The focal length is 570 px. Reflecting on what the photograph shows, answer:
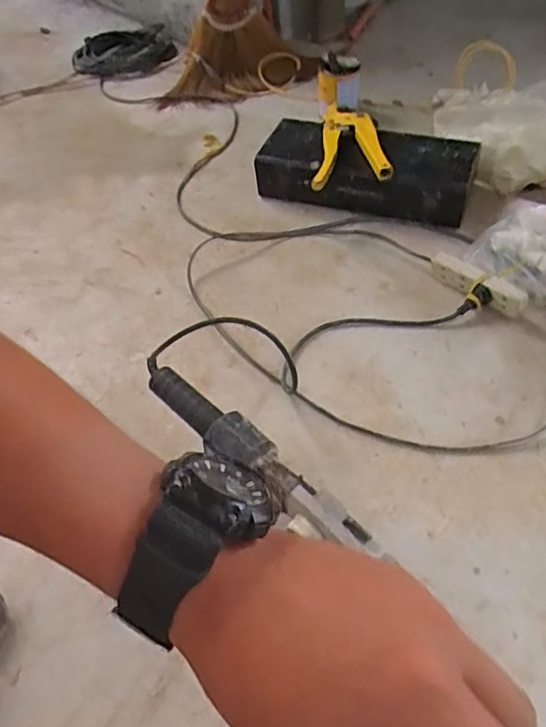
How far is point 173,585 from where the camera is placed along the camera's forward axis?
0.200 m

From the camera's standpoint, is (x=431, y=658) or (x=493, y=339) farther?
(x=493, y=339)

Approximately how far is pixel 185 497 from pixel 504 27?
1.700 meters

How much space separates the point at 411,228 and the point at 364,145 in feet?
0.521

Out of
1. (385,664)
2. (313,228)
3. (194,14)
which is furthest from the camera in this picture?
(194,14)

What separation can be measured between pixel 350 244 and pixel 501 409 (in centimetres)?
37.4

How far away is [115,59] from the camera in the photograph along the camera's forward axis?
4.775 ft

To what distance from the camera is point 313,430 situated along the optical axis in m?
0.710

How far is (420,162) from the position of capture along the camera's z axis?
0.971 meters

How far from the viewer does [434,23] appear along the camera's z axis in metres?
1.563

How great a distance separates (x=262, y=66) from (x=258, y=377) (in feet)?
3.124

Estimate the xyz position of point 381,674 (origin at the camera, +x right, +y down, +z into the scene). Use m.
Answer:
(0.033, 0.095, 0.175)

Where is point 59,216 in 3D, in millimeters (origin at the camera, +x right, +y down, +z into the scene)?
(-392, -271, 1049)

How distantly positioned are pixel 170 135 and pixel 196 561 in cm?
121.9

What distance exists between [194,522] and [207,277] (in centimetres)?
75.2

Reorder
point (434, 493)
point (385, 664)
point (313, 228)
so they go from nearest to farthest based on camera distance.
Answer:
point (385, 664) → point (434, 493) → point (313, 228)

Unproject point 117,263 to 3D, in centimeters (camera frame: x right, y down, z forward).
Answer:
(-26.4, -17.0, 96.9)

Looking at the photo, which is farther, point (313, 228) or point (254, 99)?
point (254, 99)

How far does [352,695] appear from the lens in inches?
6.86

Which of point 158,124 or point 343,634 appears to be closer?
point 343,634

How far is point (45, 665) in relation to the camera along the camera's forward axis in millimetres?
559

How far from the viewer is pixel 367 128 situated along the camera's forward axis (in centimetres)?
96.1

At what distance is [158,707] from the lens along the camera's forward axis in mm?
539
